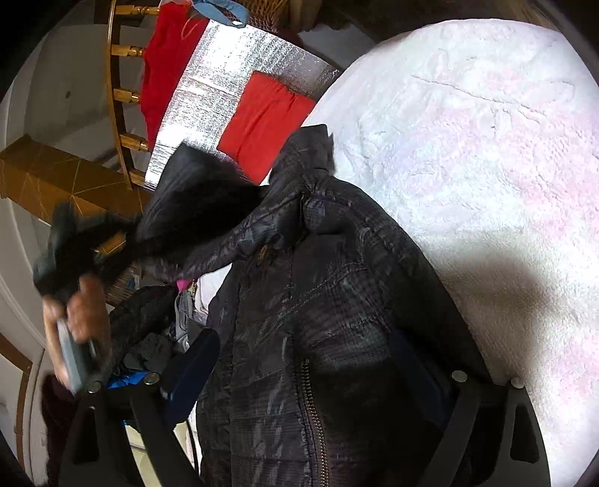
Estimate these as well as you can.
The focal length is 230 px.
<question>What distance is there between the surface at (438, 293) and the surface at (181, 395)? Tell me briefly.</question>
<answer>Approximately 0.122 metres.</answer>
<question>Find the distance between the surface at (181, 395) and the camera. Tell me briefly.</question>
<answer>I'd say 0.070 metres.</answer>
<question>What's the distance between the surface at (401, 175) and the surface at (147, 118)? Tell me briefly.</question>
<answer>They're about 1.161 metres apart.</answer>
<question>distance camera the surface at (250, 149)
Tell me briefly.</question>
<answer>0.756 metres.</answer>
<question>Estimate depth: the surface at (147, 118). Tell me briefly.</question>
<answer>It's about 0.726 metres away.</answer>
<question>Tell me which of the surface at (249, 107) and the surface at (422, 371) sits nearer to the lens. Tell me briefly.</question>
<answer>Should be the surface at (422, 371).</answer>
